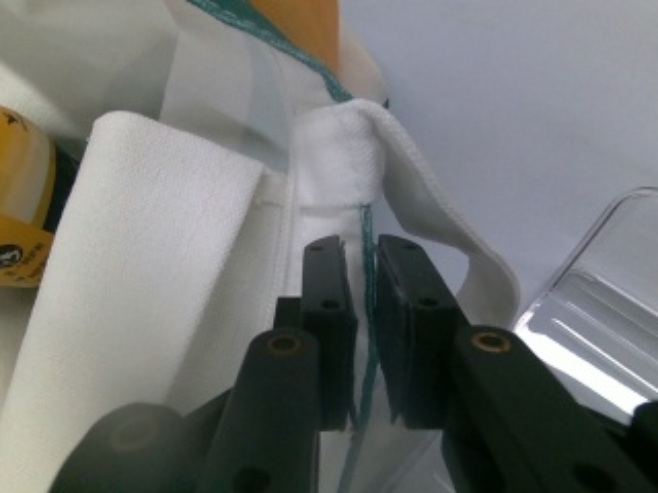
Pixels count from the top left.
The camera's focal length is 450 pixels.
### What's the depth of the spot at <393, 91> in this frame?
About 10.0 inches

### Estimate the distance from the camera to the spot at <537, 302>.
About 7.9 inches

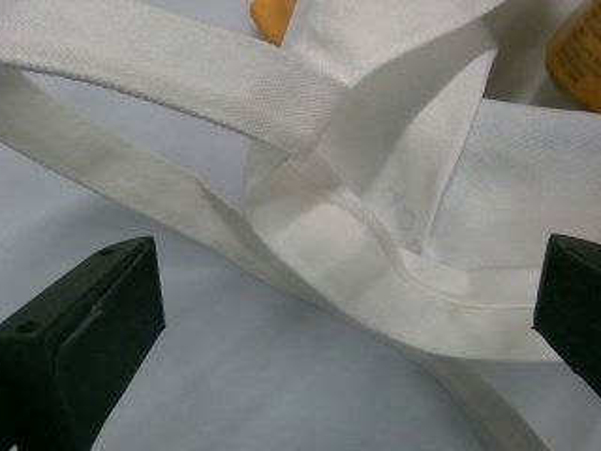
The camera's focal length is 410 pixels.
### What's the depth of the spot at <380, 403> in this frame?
About 6.3 inches

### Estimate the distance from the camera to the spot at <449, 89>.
About 5.9 inches

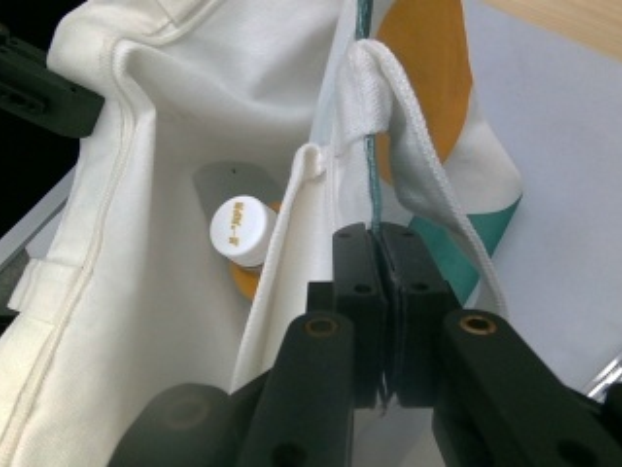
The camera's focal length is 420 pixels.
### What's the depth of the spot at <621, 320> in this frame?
About 10.2 inches

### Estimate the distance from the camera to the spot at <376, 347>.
About 3.0 inches

